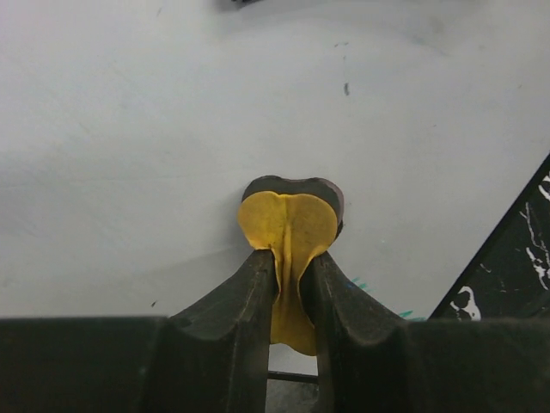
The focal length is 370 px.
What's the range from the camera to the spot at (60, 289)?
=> Close to 140 mm.
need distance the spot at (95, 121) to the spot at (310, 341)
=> The distance is about 101 mm.
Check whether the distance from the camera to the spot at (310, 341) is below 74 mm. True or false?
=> false
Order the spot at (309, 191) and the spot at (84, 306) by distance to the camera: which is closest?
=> Should be the spot at (309, 191).
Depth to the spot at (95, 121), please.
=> Estimated at 119 mm.
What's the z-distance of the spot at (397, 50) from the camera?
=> About 122 mm from the camera.
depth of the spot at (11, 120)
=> Roughly 115 mm from the viewpoint.
